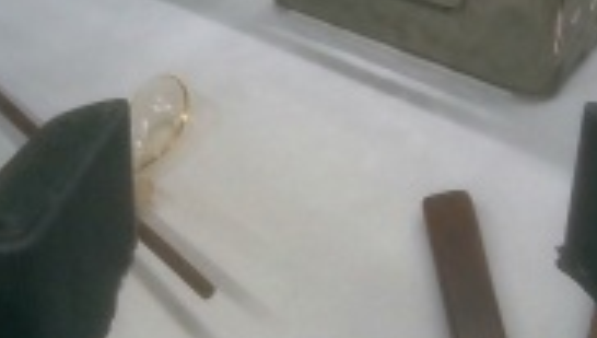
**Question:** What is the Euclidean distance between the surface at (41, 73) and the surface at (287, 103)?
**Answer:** Around 132 millimeters

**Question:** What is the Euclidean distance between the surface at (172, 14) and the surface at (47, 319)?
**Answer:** Around 312 millimeters

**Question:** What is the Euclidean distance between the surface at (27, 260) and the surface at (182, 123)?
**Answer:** Around 237 millimeters

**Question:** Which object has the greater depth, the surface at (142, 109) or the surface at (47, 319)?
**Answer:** The surface at (142, 109)

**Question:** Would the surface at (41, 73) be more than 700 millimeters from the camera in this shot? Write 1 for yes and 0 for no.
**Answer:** 0

